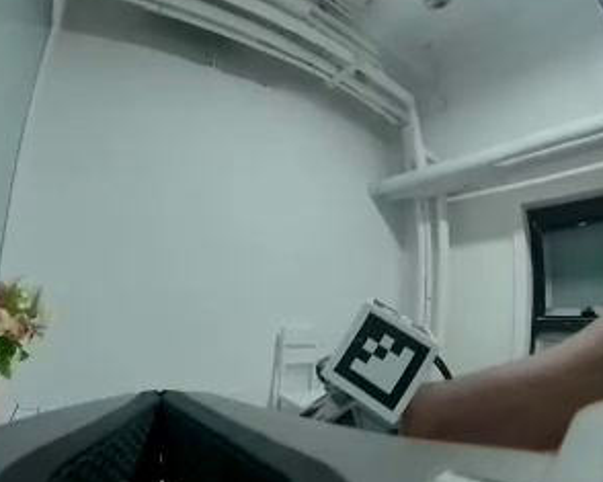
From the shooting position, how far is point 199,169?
5.989 ft

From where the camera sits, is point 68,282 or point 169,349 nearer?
point 68,282

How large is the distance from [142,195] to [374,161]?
2.369 m

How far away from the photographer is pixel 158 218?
159.5 centimetres

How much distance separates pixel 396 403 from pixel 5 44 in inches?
45.59

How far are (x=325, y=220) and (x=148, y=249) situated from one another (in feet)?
4.740

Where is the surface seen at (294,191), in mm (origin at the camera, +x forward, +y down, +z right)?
(2364, -362, -44)

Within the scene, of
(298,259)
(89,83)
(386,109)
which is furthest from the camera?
(386,109)

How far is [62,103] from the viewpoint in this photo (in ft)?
4.120

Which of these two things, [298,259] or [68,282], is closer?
[68,282]

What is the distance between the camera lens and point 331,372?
23.6 cm

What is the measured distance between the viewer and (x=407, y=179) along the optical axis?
2.827 metres

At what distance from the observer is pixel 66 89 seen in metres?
1.279

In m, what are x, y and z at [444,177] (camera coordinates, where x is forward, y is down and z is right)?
(2.603, -0.488, 1.152)

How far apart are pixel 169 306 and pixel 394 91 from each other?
2537 mm

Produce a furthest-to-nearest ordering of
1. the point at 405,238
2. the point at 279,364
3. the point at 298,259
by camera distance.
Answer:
the point at 405,238, the point at 298,259, the point at 279,364

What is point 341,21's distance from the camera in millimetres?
2306

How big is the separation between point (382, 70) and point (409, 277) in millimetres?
1879

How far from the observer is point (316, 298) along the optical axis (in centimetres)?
240.1

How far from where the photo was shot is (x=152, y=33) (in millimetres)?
1722

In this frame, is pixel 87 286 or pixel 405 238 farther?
pixel 405 238

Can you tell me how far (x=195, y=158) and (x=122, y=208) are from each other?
1.918 ft

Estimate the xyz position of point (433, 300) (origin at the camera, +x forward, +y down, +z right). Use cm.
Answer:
(286.0, 50.1, 117.0)
